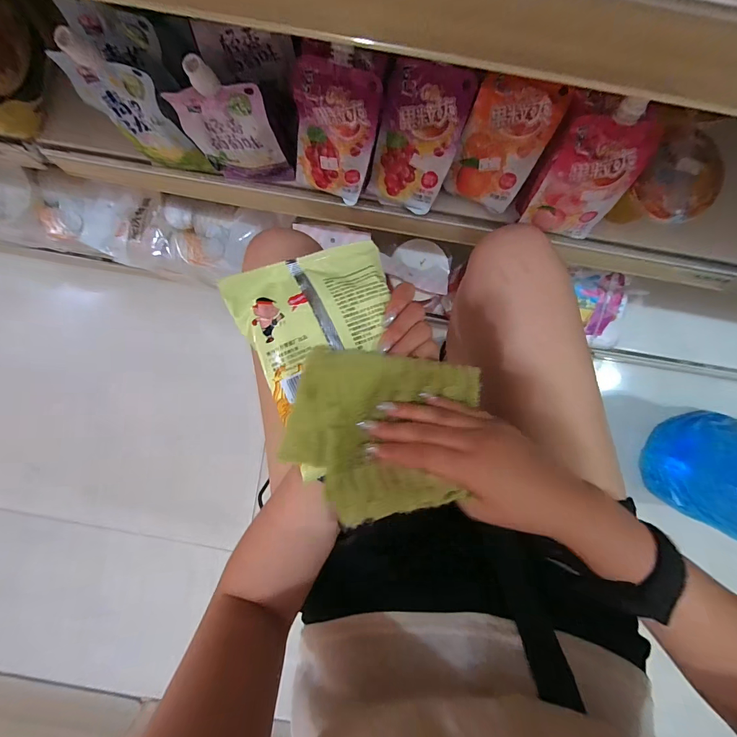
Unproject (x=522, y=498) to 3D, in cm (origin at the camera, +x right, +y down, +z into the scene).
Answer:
(10.5, 8.9, 24.9)

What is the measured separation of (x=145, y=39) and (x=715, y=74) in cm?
39.4

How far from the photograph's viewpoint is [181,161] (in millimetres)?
390

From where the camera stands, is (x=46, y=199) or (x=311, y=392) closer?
(x=311, y=392)

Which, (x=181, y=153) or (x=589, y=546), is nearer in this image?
(x=589, y=546)

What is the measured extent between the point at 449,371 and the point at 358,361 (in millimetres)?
73

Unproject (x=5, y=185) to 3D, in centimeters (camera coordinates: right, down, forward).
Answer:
(-59.1, -29.8, 59.3)

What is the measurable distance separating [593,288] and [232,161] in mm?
618

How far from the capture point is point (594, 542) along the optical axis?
244 mm

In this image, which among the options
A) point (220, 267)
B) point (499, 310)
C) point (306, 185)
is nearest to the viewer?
point (499, 310)

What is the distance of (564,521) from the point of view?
0.247 metres

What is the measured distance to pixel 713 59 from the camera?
16.1cm

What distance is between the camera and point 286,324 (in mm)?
291

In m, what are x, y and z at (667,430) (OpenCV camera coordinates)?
(0.776, 0.160, 0.944)

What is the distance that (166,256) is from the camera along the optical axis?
1.915ft

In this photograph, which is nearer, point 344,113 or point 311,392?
point 311,392

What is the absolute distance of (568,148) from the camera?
1.086 feet

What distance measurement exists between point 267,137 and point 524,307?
0.296 metres

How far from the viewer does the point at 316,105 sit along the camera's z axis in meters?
0.328

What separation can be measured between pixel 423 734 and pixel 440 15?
0.363m

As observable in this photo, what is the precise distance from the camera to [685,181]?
1.128 ft

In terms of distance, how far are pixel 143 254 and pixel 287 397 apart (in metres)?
0.492

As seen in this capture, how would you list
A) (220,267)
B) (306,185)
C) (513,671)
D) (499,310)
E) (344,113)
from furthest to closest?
(220,267) > (306,185) > (499,310) > (344,113) > (513,671)
